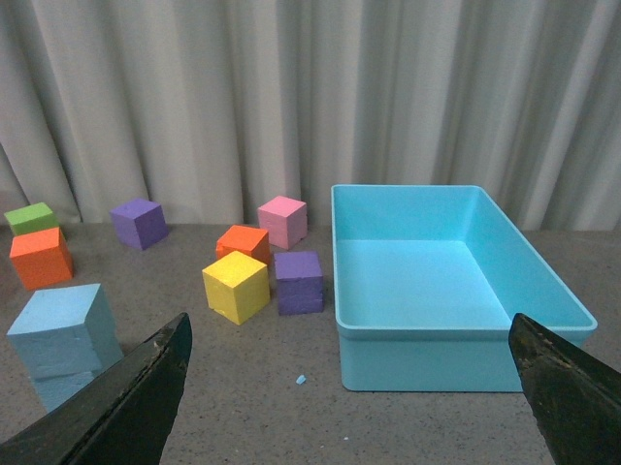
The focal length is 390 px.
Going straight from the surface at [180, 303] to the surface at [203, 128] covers 292 millimetres.
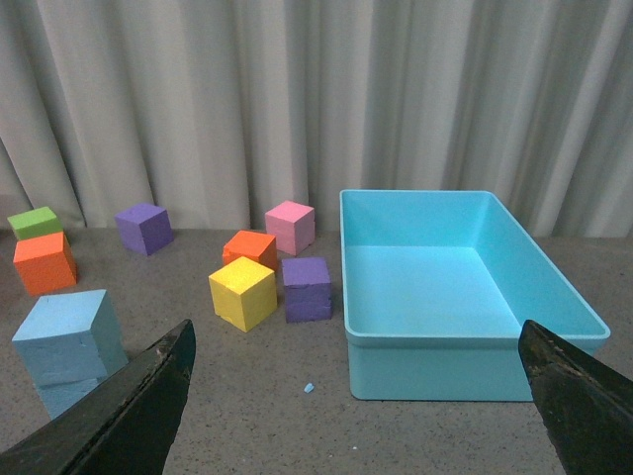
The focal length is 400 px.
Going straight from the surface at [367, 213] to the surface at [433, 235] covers 118 millimetres.
